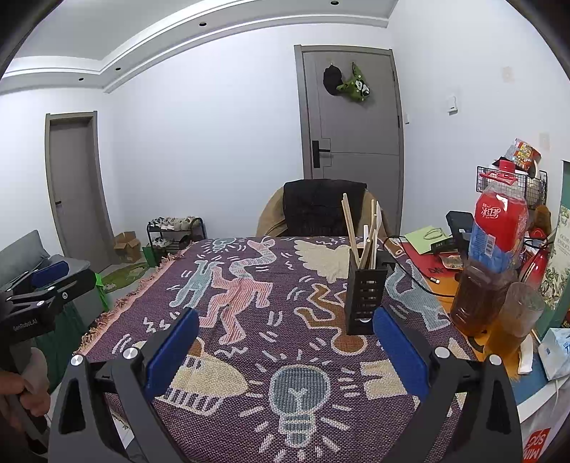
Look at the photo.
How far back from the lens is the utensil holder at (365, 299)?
It's roughly 28.8 centimeters from the lens.
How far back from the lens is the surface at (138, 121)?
It's roughly 179.0 centimeters from the lens.
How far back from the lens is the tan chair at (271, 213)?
It's roughly 84.3 centimeters from the lens.
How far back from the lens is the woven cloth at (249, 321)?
It's roughly 36.4 centimeters from the lens.
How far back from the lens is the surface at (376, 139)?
It's roughly 163.5 centimeters from the lens.
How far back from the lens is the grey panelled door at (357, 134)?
It's roughly 164.7 centimeters from the lens.
